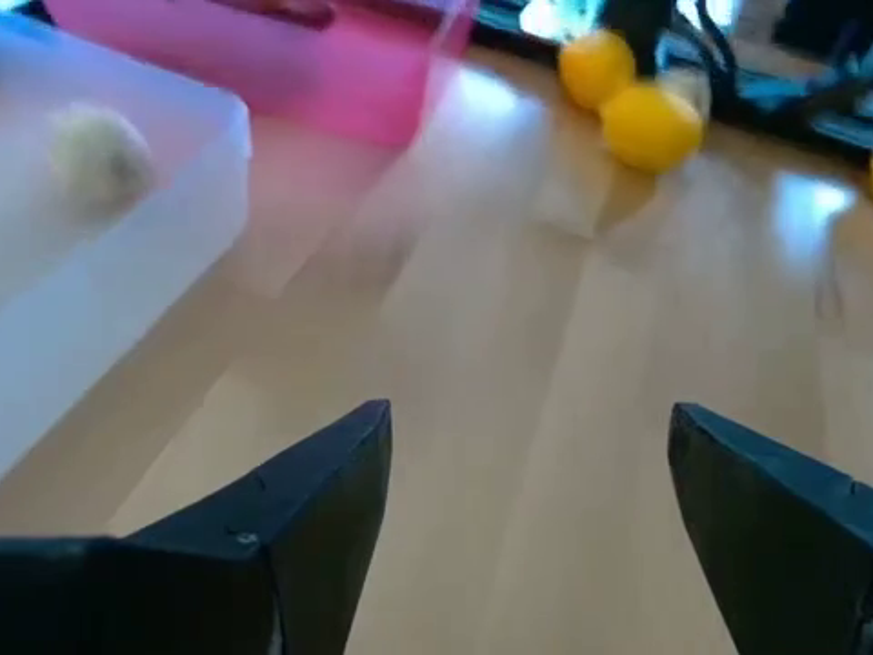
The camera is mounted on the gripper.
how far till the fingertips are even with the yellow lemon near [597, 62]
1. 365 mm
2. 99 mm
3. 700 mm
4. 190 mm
1
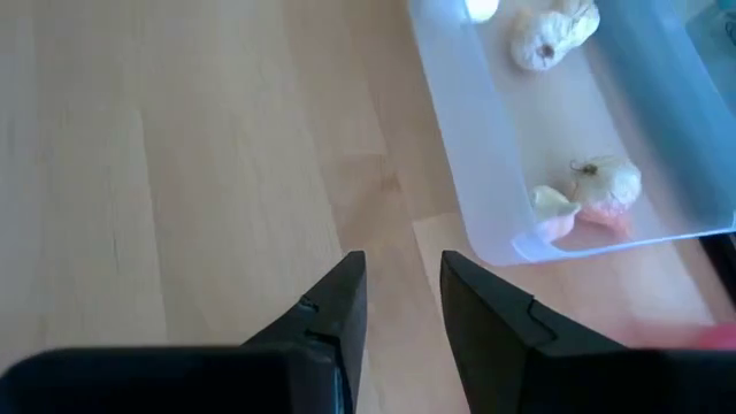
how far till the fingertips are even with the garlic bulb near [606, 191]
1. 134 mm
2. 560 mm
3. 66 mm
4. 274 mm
1
